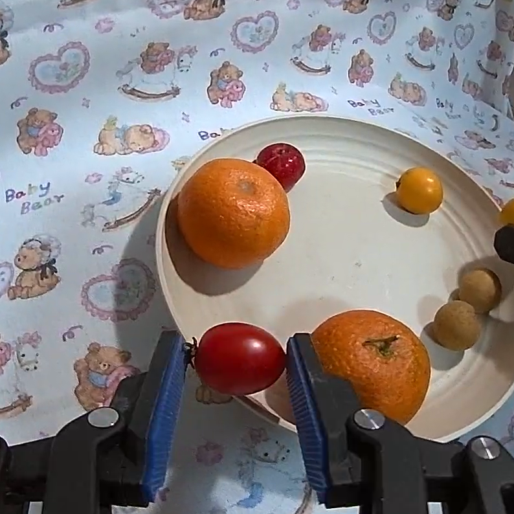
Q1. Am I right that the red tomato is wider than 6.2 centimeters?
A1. No

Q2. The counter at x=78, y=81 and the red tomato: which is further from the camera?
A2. counter

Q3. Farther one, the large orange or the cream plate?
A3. cream plate

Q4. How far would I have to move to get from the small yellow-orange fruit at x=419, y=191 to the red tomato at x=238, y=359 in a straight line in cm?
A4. 15.2

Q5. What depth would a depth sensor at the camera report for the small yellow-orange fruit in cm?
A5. 20.5

